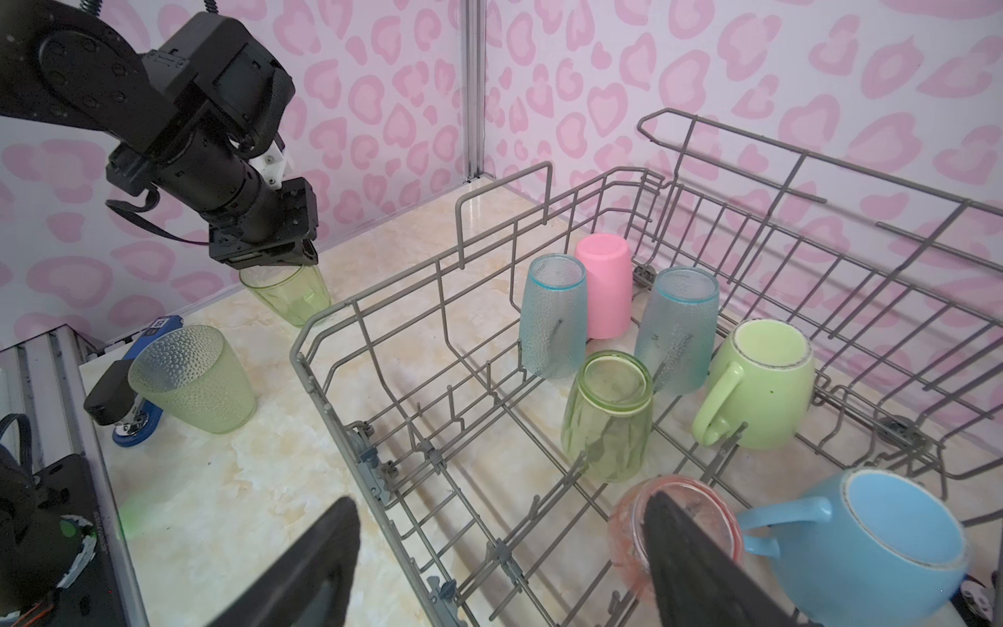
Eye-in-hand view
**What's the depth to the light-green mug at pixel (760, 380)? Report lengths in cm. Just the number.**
29.7

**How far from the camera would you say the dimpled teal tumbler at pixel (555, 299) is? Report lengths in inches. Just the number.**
13.4

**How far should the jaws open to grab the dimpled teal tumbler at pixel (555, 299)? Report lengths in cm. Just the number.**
6.7

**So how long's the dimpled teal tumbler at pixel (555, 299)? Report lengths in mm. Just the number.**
129

